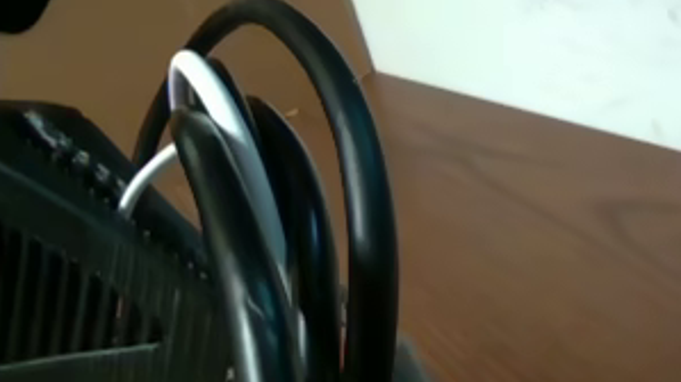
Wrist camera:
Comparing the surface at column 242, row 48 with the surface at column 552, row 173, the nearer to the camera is the surface at column 552, row 173.
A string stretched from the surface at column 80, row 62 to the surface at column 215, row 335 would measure 82.3 centimeters.
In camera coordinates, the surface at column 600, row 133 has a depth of 74.7 centimeters.
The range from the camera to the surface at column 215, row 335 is 14.0 centimeters.
